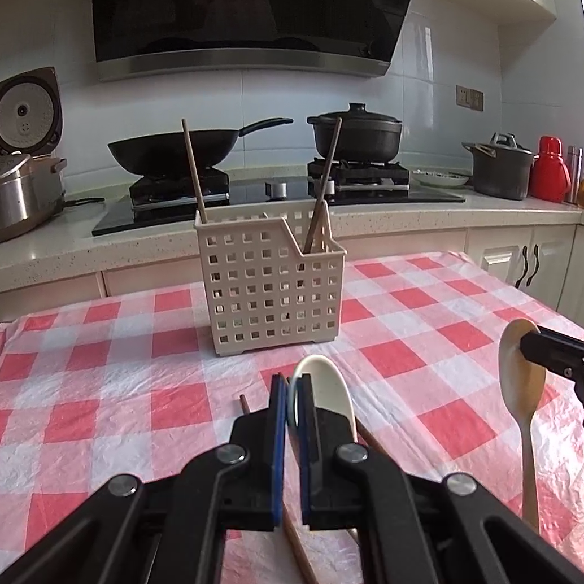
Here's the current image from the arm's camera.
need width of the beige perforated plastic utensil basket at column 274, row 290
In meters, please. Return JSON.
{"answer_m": 0.141}

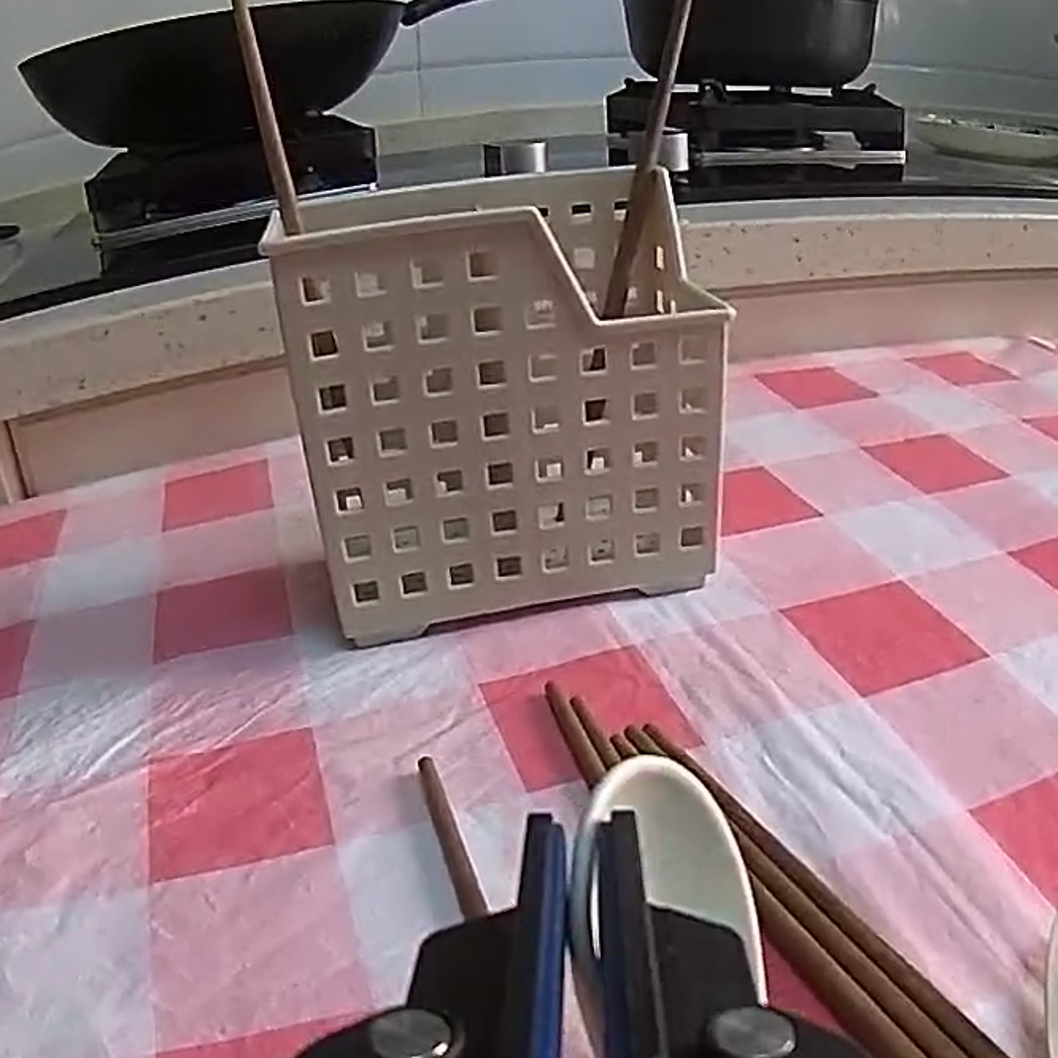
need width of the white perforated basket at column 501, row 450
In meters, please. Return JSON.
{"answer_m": 0.142}

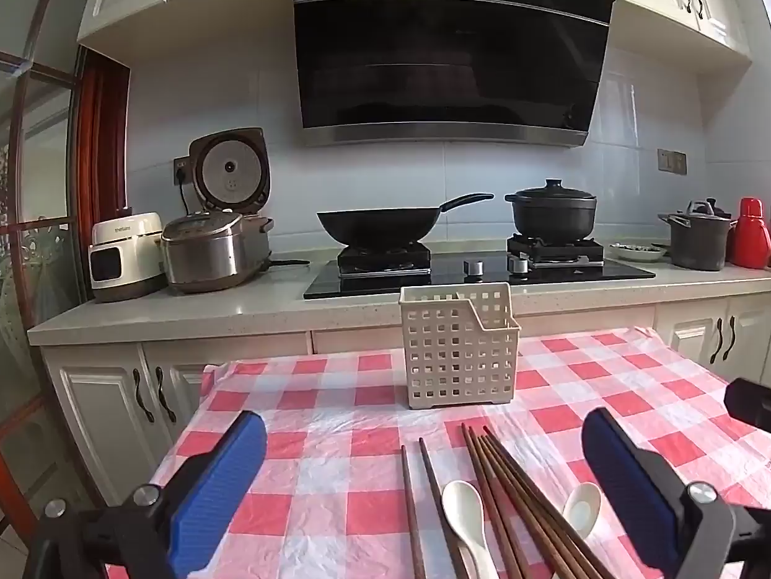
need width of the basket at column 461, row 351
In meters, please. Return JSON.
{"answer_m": 0.144}

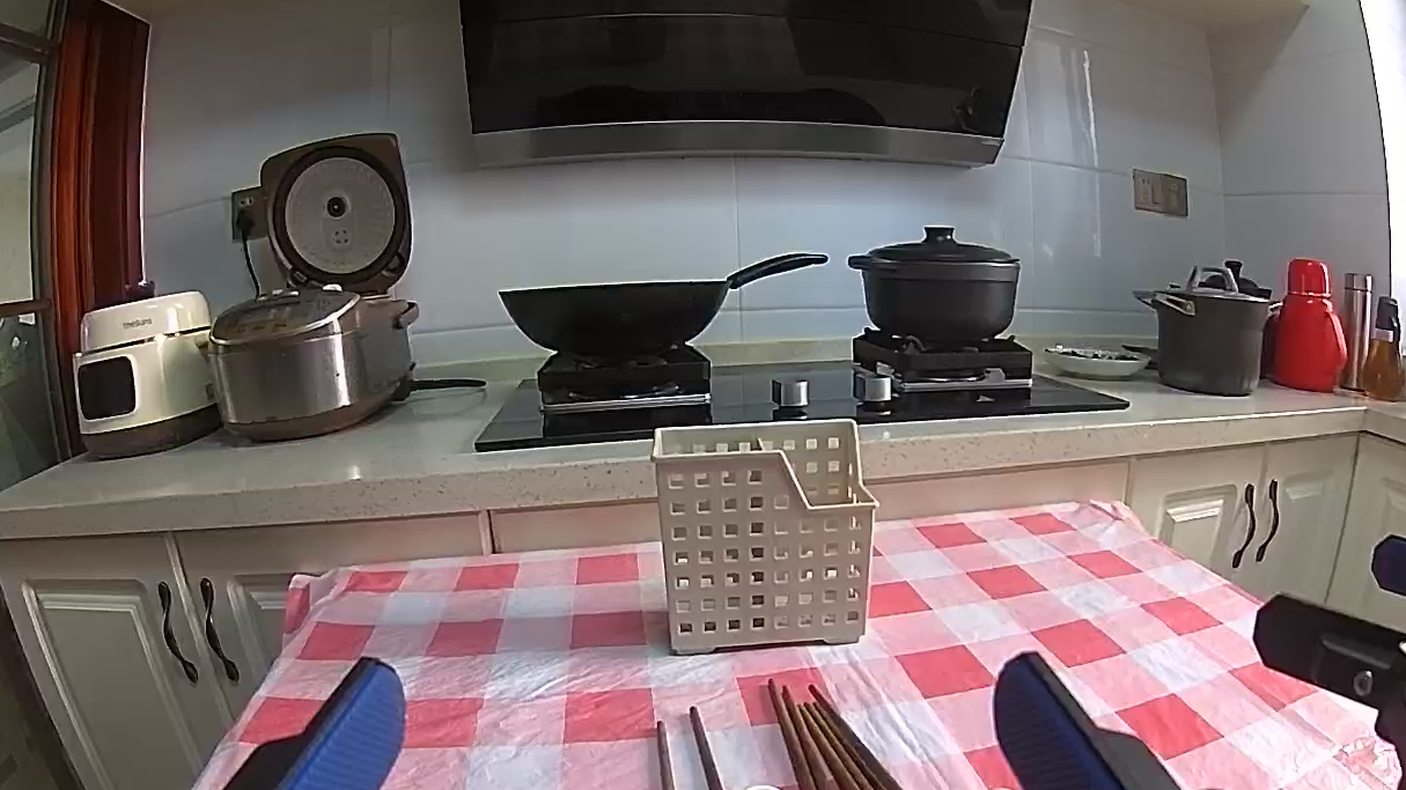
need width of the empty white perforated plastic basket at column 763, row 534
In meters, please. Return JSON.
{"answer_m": 0.143}

